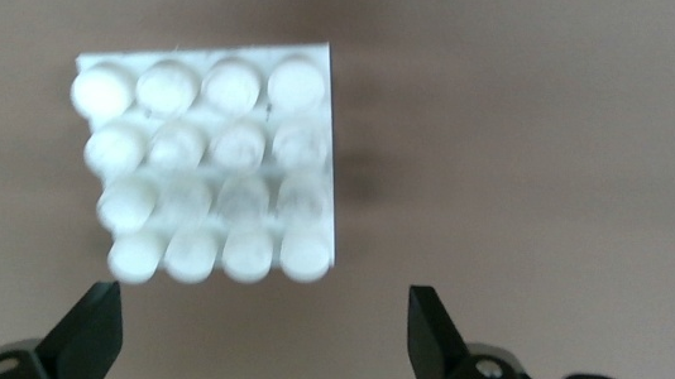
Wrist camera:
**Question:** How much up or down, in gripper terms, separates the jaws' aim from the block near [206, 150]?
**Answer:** Go 1.2 inches up.

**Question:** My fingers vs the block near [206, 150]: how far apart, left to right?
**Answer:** About 1.5 inches to the left.

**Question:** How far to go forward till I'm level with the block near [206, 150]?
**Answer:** 4.0 inches along the approach axis.

